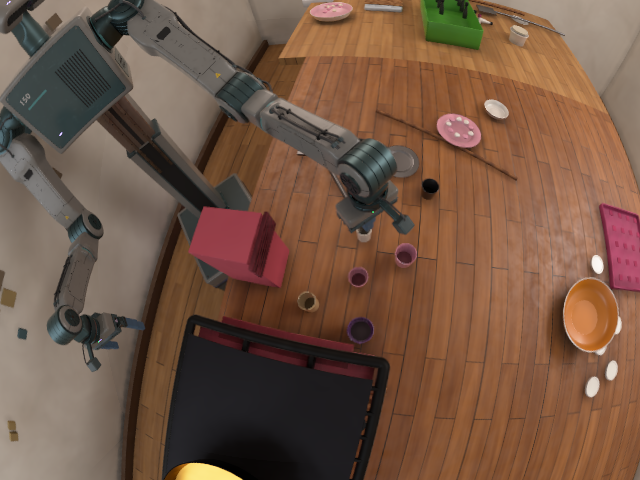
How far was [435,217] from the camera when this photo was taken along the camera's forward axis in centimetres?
82.6

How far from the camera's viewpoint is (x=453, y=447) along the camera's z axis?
1.895 ft

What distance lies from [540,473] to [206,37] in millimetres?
3006

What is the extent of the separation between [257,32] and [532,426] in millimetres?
3480

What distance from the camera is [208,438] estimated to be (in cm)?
54.7

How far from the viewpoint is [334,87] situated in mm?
1096

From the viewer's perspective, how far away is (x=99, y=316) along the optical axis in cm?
50.1

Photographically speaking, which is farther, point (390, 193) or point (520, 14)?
point (520, 14)

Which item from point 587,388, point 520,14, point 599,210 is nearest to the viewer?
point 587,388

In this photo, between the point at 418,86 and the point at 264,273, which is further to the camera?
the point at 418,86

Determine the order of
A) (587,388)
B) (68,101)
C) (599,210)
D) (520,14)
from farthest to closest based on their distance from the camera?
(520,14) → (599,210) → (587,388) → (68,101)

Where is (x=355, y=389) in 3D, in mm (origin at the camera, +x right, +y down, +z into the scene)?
(77, 325, 555)

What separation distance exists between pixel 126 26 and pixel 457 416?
131.5 centimetres

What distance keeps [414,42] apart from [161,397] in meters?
2.535

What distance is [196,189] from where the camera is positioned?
1.254 m

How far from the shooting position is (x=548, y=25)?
47.28 inches

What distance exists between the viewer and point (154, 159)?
0.976 metres

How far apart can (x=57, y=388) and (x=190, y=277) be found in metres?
1.101

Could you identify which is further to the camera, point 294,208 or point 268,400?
point 294,208

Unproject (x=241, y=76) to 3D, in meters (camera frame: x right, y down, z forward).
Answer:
(-0.167, -0.347, 0.519)

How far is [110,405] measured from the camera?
1.225 m

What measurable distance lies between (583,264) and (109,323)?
1405 millimetres

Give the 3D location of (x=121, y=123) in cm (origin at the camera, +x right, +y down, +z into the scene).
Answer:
(-69.6, -40.8, 76.6)
